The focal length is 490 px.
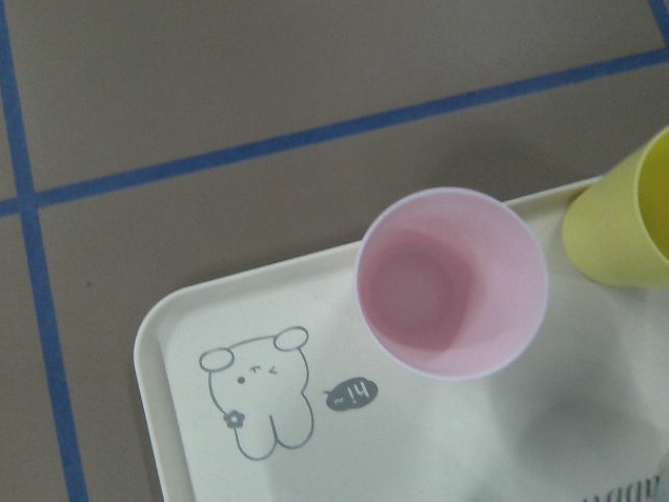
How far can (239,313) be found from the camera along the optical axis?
26.7 cm

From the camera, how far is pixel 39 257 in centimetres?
27.0

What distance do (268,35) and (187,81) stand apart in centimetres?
5.6

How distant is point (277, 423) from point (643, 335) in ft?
0.675

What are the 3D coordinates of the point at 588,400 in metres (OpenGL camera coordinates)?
(0.138, -0.081, -0.264)

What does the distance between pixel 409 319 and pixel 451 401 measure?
4.9 centimetres

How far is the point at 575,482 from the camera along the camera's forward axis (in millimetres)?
258

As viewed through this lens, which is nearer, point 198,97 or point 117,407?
point 117,407

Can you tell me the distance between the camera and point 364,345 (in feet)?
0.873

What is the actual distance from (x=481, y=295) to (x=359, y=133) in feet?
0.384

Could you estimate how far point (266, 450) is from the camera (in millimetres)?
257

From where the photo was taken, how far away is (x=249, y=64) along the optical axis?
29.2 cm

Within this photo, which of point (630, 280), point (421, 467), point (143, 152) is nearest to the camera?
point (630, 280)

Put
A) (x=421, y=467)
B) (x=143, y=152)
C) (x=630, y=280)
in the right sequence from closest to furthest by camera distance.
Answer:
1. (x=630, y=280)
2. (x=421, y=467)
3. (x=143, y=152)

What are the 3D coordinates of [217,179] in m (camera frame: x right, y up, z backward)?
(-0.067, 0.041, -0.281)

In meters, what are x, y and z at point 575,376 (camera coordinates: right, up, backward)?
(0.132, -0.068, -0.266)

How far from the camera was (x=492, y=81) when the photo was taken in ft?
0.969

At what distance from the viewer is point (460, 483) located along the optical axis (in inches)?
10.12

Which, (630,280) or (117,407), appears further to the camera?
(117,407)

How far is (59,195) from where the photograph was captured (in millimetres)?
276

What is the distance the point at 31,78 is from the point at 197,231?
136 mm

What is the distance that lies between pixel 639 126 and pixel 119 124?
308 mm

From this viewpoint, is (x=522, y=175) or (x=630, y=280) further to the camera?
(x=522, y=175)
